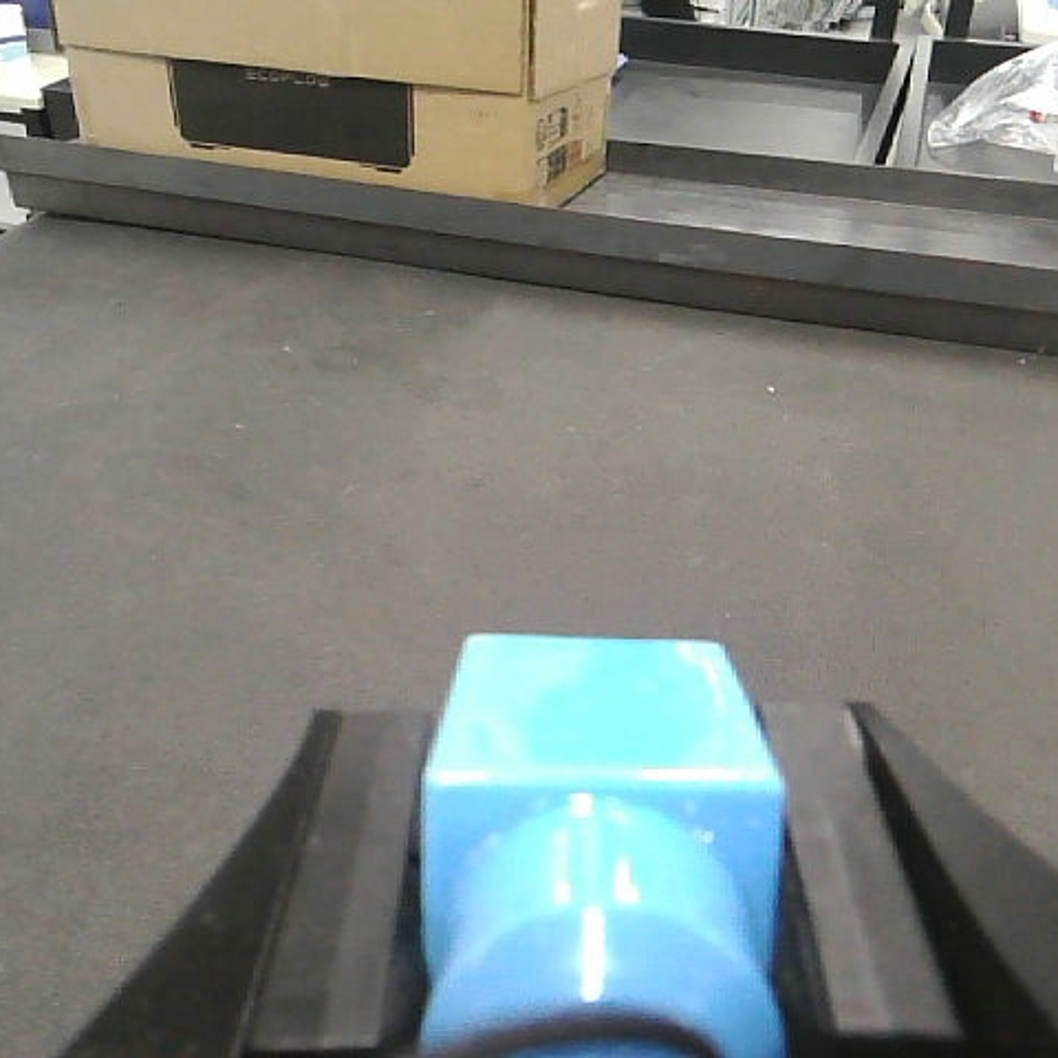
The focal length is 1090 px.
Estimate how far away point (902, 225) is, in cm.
109.6
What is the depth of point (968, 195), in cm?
114.1
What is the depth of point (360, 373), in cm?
88.8
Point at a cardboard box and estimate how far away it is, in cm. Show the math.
Location: (459, 98)
Opposite edges: (78, 102), (607, 102)
Span in pixels = 607 − 78 = 529 px
Real span ≈ 50.0 cm
Distance from the camera = focal length × real span / span in pixels = 1090 × 50.0 / 529 = 103.0 cm
